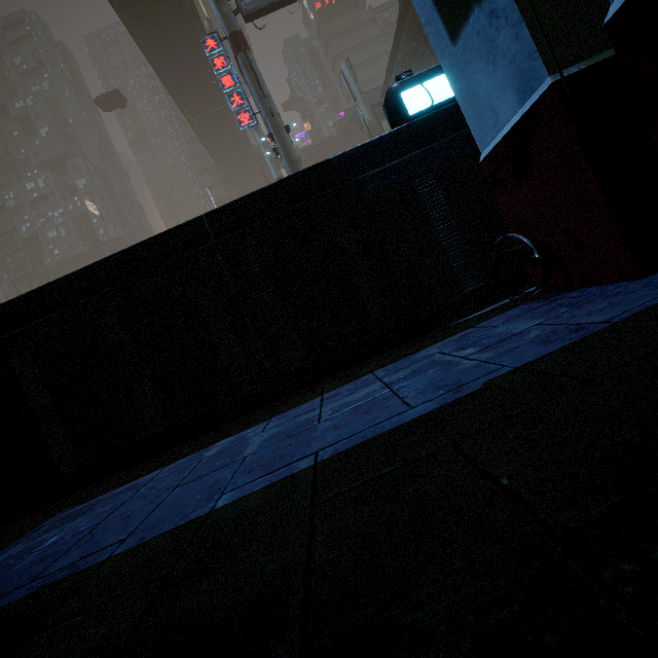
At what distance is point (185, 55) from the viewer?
99.6 ft

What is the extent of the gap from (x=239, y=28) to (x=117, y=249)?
50.9 metres

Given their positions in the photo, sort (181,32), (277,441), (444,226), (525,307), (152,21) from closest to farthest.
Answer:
(277,441) → (525,307) → (444,226) → (152,21) → (181,32)

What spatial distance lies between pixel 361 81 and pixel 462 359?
67.4 m

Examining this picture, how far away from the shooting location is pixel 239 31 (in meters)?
16.6

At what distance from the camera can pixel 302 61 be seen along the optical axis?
5634 cm

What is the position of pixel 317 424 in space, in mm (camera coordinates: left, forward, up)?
(62, 1729, -500)

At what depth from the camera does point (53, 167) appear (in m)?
58.9

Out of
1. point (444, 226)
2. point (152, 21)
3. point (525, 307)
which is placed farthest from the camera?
point (152, 21)

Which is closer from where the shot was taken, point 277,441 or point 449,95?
point 277,441

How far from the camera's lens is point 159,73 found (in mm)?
31922

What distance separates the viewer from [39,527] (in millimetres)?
2287

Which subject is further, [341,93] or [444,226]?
[341,93]

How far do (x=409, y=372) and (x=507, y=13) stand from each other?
2.05m

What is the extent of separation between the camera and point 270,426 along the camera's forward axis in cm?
220

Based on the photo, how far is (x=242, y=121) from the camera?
17.1 m

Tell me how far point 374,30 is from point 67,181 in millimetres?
59423

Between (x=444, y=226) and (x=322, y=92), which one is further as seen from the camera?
(x=322, y=92)

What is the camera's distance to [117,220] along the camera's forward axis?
58406mm

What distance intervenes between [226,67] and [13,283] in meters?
62.8

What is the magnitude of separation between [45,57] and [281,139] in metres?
75.5

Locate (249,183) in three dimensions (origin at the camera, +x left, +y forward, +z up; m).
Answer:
(13.39, 55.28, 24.44)

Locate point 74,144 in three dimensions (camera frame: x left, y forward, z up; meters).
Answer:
(45.66, 59.03, 33.11)
